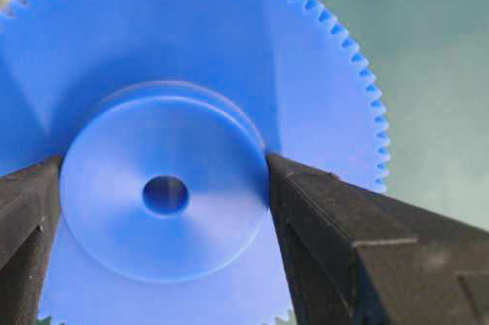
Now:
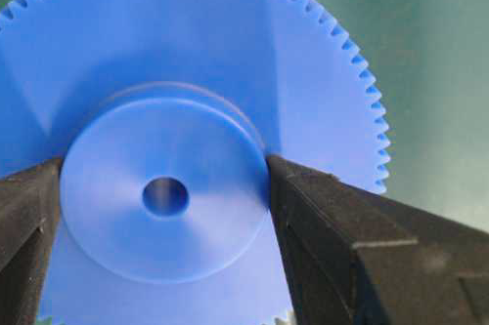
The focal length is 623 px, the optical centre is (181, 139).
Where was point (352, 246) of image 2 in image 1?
on the gripper
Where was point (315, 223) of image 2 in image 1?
on the gripper
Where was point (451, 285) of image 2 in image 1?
on the gripper
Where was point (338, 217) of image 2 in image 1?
on the gripper
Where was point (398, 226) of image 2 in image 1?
on the gripper
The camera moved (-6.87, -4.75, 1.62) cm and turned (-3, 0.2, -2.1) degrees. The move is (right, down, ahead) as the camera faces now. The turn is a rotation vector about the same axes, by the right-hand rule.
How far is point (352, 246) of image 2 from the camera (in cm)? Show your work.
In image 1: it moves with the camera, so can't triangulate
Depth by eye: about 9.9 cm
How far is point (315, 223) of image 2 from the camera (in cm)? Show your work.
In image 1: it moves with the camera, so can't triangulate
Depth by eye: about 11.9 cm
